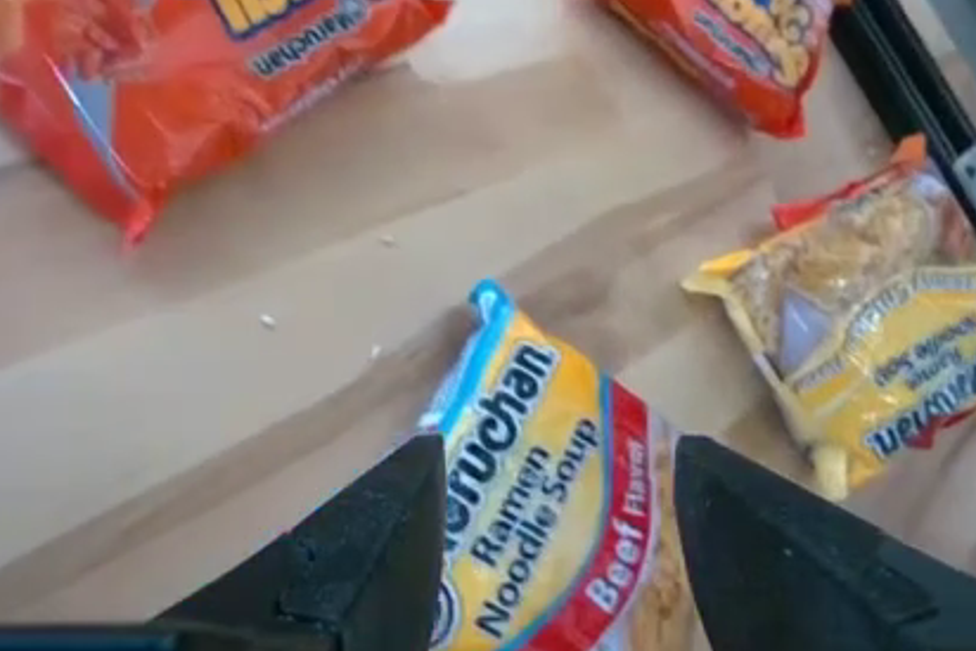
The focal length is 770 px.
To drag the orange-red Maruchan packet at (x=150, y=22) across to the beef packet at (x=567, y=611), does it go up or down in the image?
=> down
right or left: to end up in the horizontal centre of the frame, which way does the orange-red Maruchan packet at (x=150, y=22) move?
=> right
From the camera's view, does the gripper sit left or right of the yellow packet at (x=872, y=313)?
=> left
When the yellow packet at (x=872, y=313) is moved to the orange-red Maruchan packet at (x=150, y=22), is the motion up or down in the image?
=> up
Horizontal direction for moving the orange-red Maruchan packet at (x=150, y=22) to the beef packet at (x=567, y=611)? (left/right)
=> right
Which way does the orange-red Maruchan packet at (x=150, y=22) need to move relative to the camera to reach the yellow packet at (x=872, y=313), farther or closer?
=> farther
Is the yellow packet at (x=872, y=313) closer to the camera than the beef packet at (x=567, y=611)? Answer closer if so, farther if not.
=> farther
